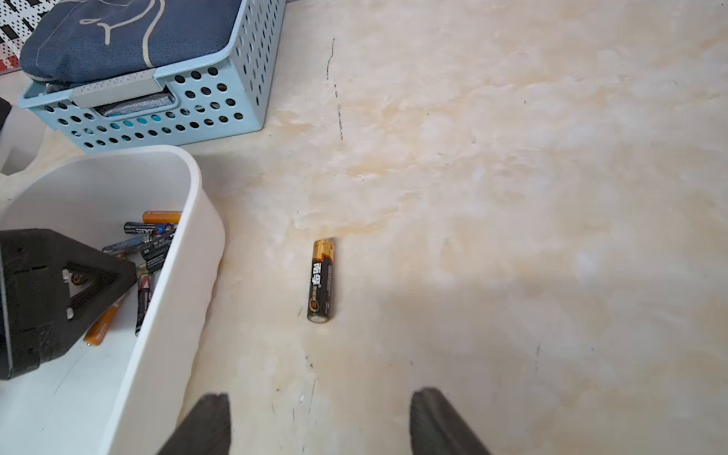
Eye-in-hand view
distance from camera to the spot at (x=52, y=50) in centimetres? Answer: Around 28.6 cm.
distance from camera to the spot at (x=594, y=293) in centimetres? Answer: Around 22.5 cm.
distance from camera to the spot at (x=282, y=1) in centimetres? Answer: Around 44.1 cm.
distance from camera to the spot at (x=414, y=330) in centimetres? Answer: Around 22.6 cm.
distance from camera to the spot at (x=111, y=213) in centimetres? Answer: Around 30.0 cm.
